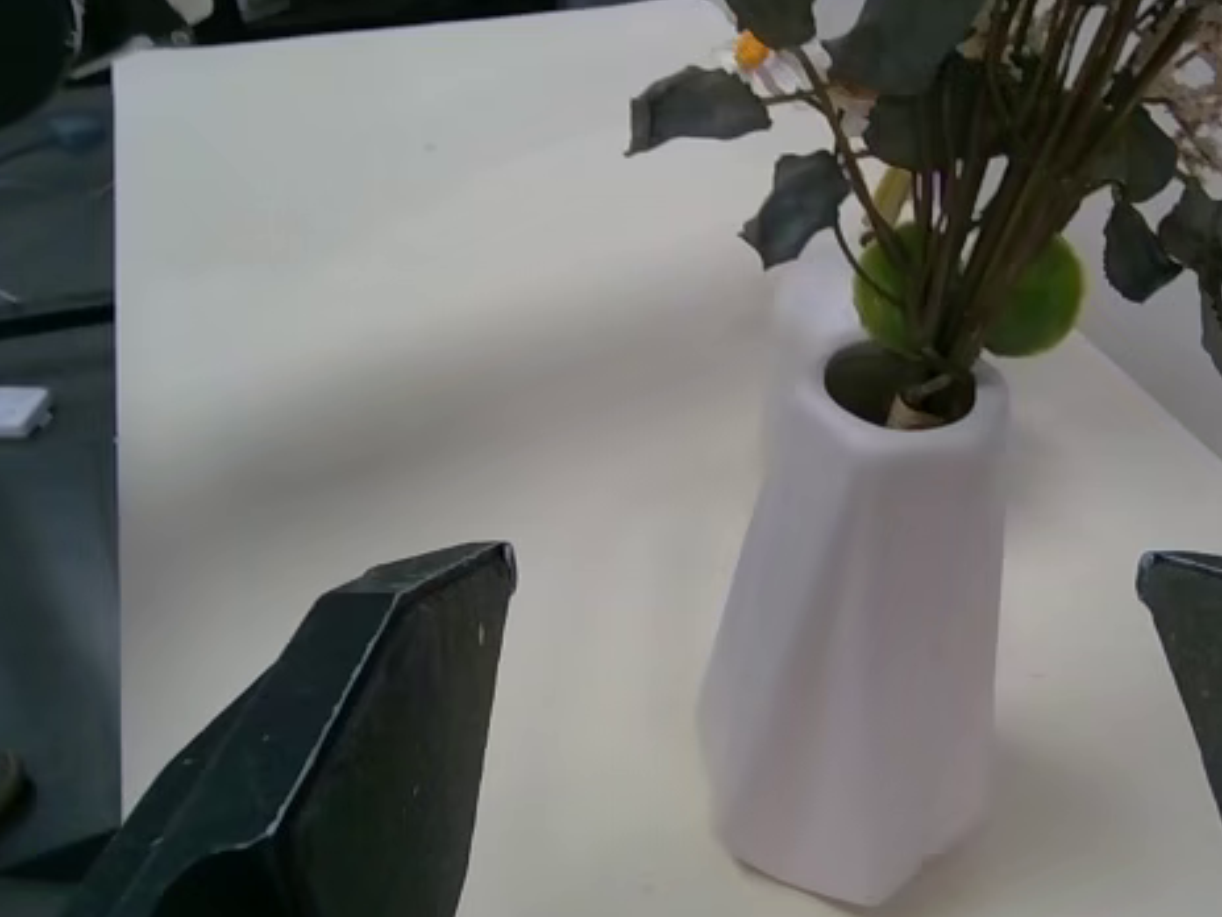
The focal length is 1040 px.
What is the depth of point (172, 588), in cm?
34.0
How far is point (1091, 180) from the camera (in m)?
0.174
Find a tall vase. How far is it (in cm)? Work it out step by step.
Pixel: (849, 673)
Opposite edges: (727, 605), (996, 644)
Span in pixels = √((996 − 727)² + (644 − 605)²) = 272 px
Real span ≈ 6.3 cm
Depth = focal length × real span / span in pixels = 1040 × 6.3 / 272 = 24.1 cm
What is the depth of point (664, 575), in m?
0.358
